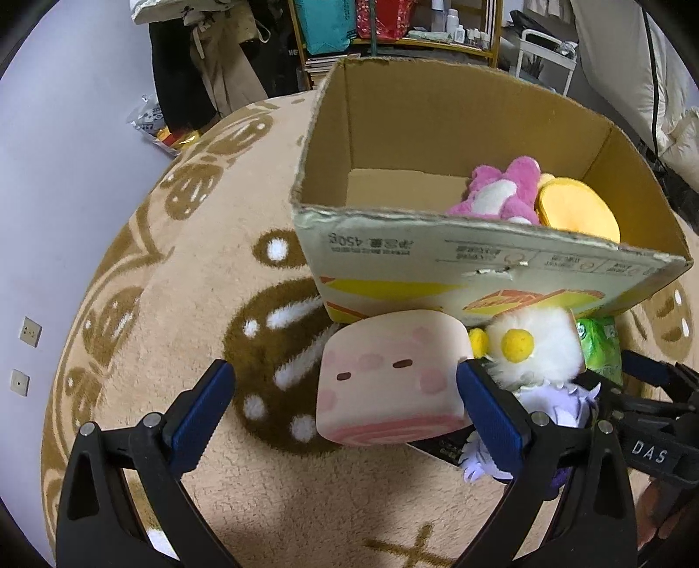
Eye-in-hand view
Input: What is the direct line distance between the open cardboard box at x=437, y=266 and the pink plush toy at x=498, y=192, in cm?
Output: Just about 10.1 centimeters.
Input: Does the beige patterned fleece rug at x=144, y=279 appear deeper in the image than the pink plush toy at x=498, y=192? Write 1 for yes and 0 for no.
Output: 1
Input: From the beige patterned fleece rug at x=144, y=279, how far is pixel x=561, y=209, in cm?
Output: I'd say 37.7 centimeters.
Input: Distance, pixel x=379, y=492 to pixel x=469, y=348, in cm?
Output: Straight line: 10.1 centimeters.
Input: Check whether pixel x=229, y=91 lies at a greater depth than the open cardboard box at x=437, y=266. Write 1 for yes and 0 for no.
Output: 1
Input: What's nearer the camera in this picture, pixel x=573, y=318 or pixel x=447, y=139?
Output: Pixel x=573, y=318.
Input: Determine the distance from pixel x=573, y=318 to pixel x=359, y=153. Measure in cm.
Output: Just about 19.8 centimeters.
